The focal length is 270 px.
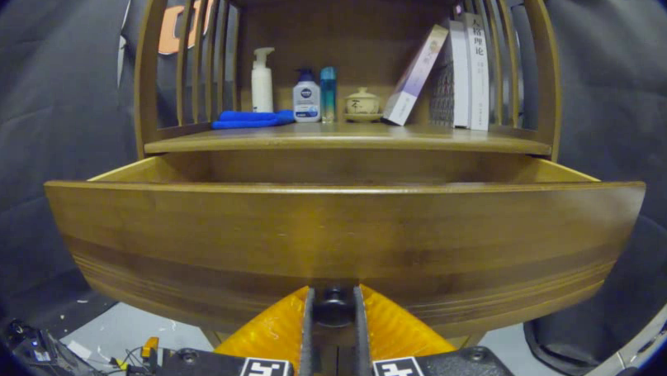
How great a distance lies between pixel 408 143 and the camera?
0.27 meters

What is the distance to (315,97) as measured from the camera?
21.51 inches

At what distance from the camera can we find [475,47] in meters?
0.36

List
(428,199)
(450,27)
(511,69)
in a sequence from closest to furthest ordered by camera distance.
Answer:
(428,199) < (511,69) < (450,27)

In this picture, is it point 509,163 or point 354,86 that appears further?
point 354,86

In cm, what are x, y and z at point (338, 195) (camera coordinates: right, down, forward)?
(0.2, 0.4, 12.6)

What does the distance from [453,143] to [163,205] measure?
0.893ft

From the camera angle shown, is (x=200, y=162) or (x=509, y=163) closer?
(x=509, y=163)

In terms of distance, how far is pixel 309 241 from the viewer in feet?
0.44

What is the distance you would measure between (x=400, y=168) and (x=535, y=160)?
0.626ft

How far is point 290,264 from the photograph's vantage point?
0.14 m

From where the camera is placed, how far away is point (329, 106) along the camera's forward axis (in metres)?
0.56

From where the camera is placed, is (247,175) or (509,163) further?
(247,175)

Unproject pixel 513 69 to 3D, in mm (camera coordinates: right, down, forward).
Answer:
(277, -208, 295)

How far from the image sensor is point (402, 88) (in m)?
0.43

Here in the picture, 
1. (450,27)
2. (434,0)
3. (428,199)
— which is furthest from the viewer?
(434,0)

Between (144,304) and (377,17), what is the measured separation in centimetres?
72.1

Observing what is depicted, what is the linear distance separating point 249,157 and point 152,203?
0.25 m

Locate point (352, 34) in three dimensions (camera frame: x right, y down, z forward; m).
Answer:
(0.045, -0.409, 0.519)

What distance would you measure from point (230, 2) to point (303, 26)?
19.9cm

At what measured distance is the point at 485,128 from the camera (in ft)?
1.35

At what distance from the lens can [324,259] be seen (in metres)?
0.14

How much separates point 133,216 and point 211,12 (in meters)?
0.52
